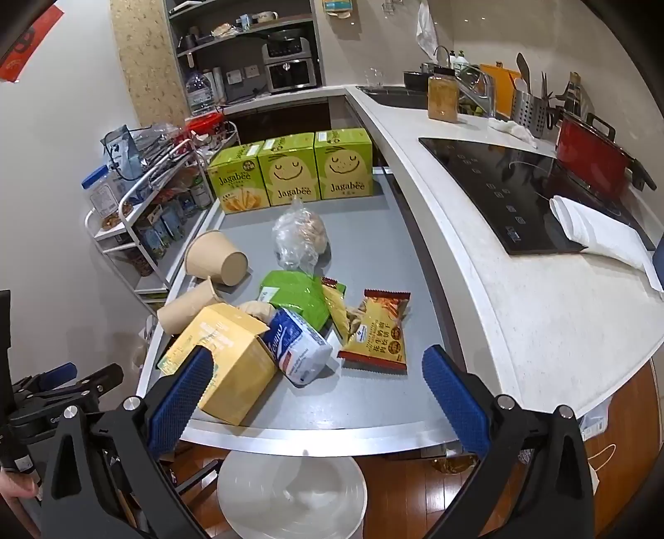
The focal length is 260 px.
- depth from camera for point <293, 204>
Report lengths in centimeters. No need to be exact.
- Point <293, 204> sits about 38cm away.
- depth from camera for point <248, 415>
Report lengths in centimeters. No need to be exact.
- Point <248, 415> sits about 24cm away.
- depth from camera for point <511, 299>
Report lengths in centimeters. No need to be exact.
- Point <511, 299> sits about 15cm away.
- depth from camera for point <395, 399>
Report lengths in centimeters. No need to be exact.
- Point <395, 399> sits about 23cm away.
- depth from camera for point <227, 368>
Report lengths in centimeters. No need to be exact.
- Point <227, 368> sits about 20cm away.
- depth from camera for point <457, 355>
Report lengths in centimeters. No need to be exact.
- Point <457, 355> sits about 25cm away.
